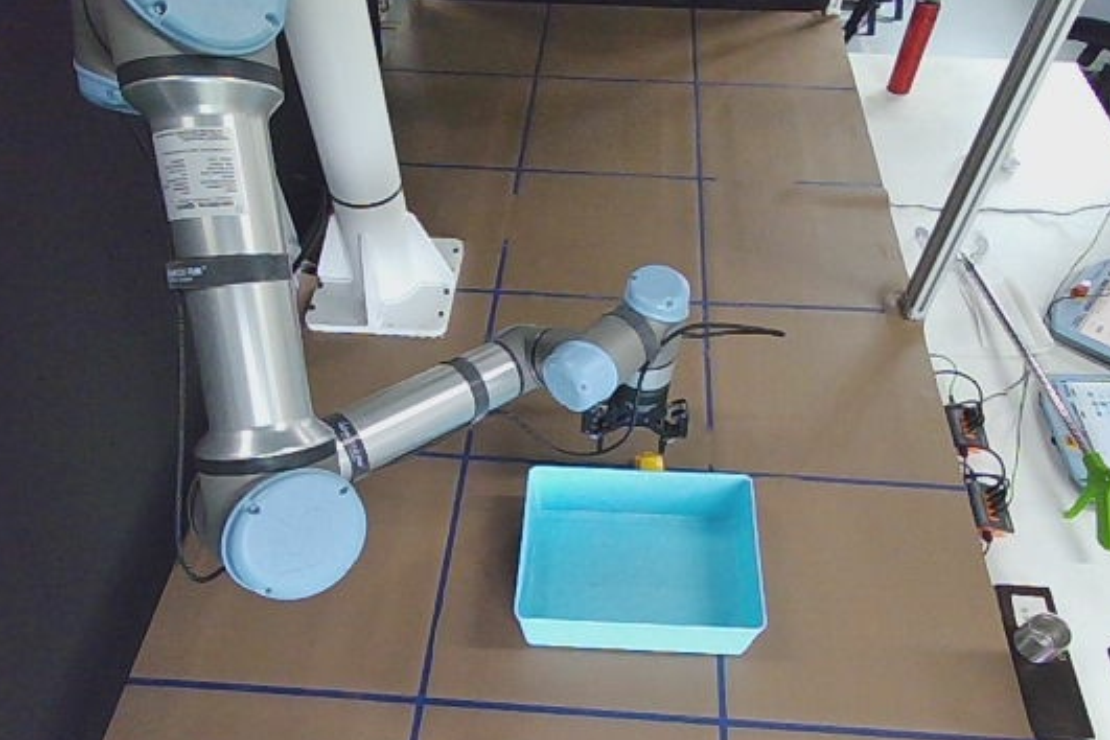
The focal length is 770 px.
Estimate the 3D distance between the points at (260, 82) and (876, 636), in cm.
97.5
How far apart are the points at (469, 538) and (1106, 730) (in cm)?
95.7
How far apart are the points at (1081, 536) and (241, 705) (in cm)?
133.4
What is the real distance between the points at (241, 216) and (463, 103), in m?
1.465
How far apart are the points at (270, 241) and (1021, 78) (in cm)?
105.2
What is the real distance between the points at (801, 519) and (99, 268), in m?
1.057
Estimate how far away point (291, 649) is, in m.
1.066
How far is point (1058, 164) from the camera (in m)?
1.916
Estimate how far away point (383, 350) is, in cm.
139.5
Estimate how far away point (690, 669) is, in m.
1.048
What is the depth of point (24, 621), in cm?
96.2
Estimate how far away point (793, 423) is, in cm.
130.0
